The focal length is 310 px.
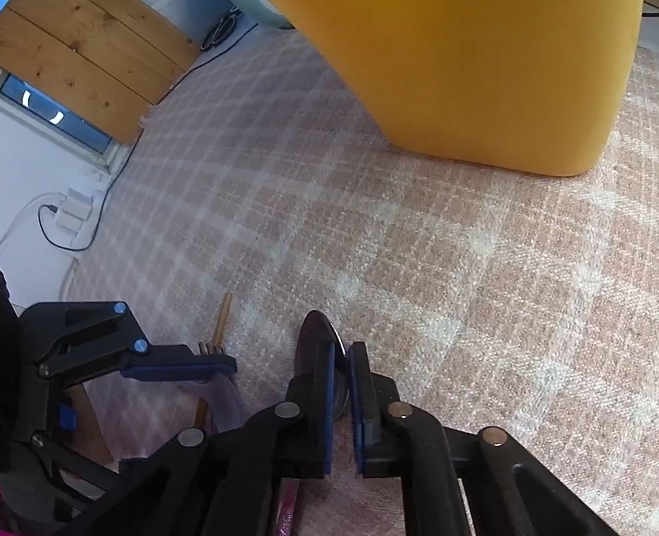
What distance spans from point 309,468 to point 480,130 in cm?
12.6

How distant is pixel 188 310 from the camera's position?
20.1cm

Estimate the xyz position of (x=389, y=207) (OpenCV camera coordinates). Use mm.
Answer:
(29, -29, 145)

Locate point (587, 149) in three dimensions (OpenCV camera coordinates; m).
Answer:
(0.099, -0.046, 0.081)

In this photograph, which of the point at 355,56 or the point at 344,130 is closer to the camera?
the point at 355,56

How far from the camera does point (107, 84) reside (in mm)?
364

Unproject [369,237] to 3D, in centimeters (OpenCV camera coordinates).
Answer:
(1.9, -1.5, 14.6)

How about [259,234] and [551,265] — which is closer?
[551,265]

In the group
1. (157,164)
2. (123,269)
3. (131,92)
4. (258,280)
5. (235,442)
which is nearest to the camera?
(235,442)

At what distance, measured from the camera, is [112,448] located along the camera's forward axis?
219 mm

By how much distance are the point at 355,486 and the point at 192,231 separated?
0.684 feet

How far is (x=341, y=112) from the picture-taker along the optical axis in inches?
7.26

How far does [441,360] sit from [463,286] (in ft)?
0.10

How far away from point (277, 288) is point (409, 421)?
0.11 meters

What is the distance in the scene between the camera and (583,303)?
0.09m

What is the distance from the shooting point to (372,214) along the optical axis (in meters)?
0.15

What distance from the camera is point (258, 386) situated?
15.2 cm

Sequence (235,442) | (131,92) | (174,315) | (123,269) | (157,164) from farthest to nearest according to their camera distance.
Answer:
(131,92) → (157,164) → (123,269) → (174,315) → (235,442)

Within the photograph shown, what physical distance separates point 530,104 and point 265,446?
125mm

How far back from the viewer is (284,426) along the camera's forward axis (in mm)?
72

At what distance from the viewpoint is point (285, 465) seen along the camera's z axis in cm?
6.5

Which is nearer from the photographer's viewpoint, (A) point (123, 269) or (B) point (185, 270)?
(B) point (185, 270)

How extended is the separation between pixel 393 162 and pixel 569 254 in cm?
9.7
